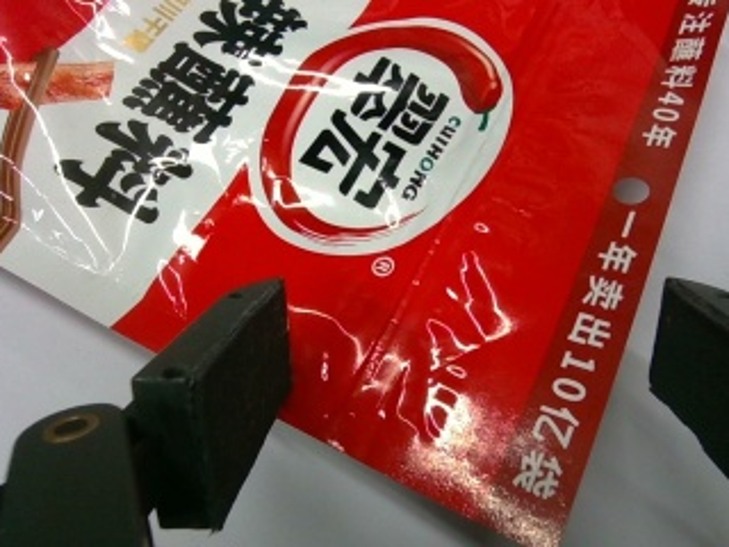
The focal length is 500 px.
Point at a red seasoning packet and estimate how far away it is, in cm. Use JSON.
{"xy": [408, 153], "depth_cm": 12.7}
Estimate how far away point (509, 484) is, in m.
0.09
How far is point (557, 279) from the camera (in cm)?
10.5
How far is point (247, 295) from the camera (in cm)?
8.3
